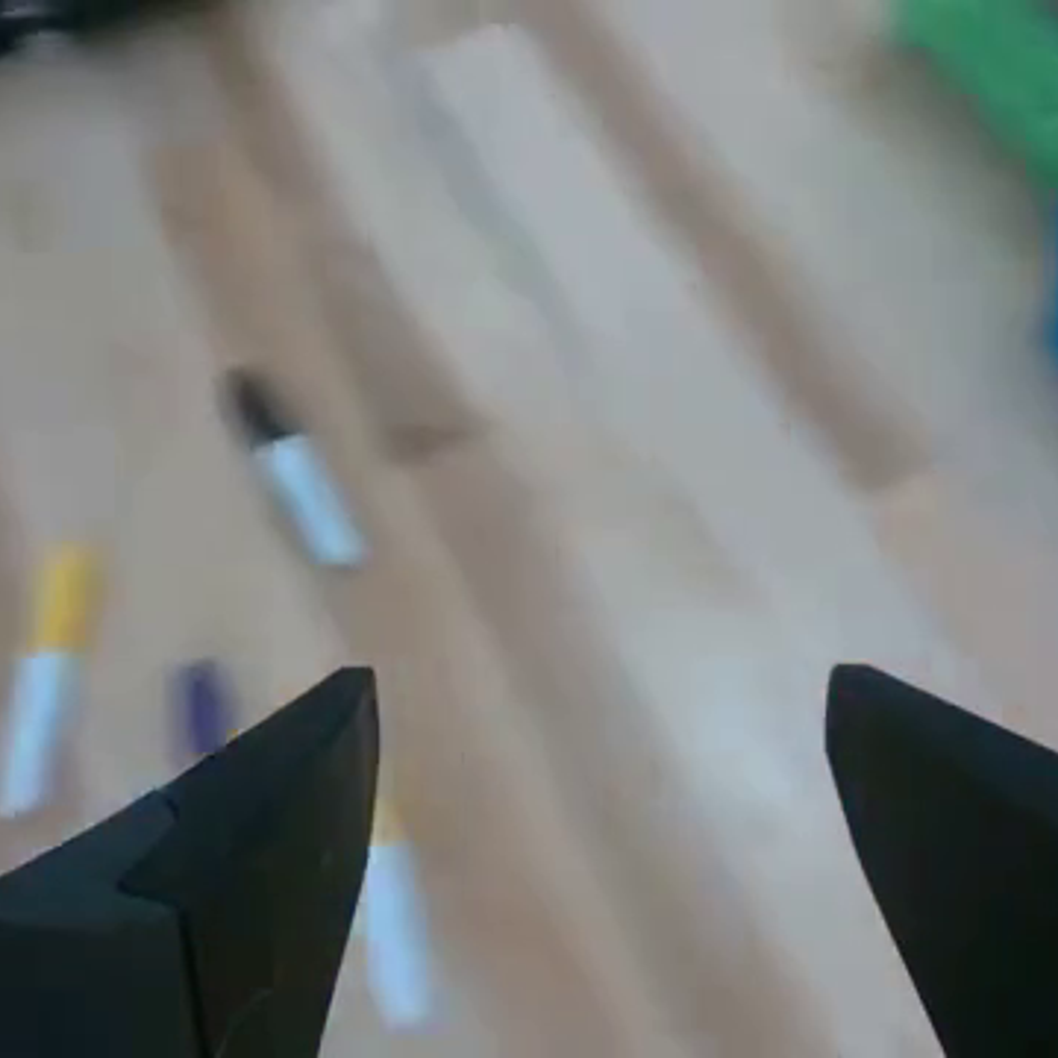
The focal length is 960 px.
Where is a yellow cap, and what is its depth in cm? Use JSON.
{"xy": [69, 583], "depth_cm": 32.4}
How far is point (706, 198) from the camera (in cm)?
37.1
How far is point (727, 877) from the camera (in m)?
0.275
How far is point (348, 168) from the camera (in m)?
0.393
